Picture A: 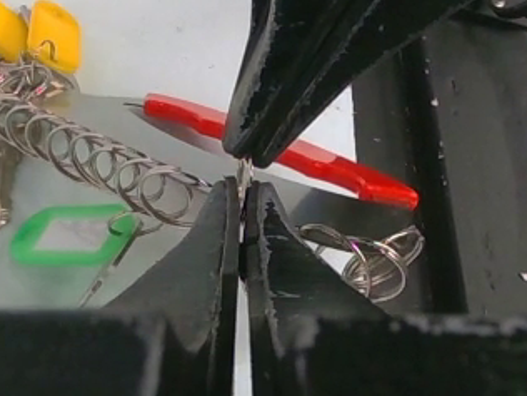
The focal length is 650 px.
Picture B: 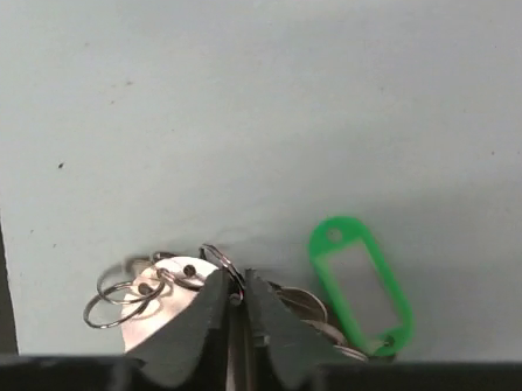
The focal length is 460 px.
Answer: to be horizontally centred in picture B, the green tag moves left.
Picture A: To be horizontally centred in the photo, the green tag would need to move right.
